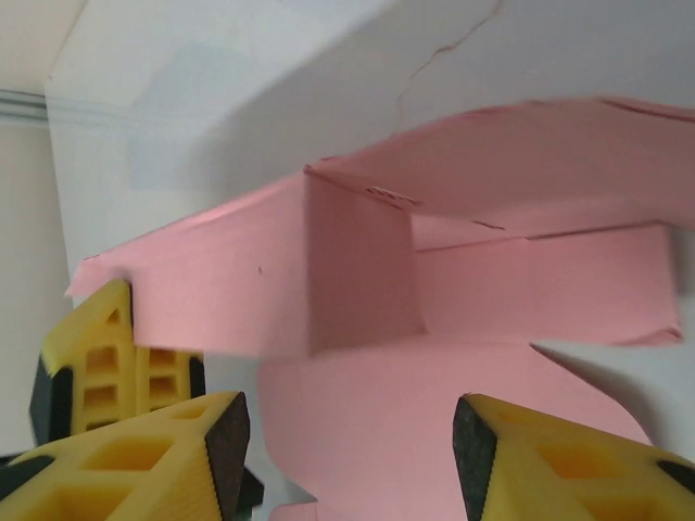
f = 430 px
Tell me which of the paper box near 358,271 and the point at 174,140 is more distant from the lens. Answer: The point at 174,140
